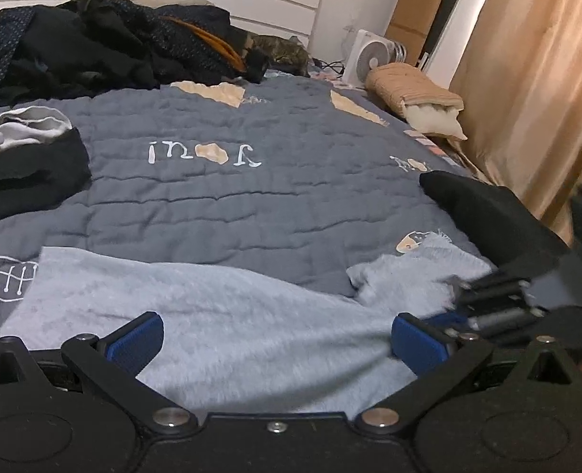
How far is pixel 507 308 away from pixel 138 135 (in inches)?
21.92

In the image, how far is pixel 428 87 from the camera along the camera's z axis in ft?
5.310

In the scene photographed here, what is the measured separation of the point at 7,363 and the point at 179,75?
90.5 centimetres

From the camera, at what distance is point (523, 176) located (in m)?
1.355

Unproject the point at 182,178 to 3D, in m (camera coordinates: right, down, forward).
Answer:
(-0.150, -0.081, 0.472)

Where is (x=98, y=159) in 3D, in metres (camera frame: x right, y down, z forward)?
(-0.266, -0.105, 0.433)

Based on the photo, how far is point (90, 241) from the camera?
321mm

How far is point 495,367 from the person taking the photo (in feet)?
0.258

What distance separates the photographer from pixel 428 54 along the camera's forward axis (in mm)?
1795

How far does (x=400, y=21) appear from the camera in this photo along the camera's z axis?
1.797m

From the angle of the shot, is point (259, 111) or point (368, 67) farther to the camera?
point (368, 67)

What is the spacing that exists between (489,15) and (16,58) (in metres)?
1.977

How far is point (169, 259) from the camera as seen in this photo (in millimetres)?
346

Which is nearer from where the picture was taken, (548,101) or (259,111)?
(259,111)

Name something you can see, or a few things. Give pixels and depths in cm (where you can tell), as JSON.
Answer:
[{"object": "grey quilt", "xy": [248, 210], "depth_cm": 46.4}, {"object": "light-grey garment", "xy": [229, 319]}]

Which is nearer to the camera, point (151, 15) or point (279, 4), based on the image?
point (151, 15)

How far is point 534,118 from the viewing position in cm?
125.2

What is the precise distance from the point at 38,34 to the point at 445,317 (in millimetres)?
817
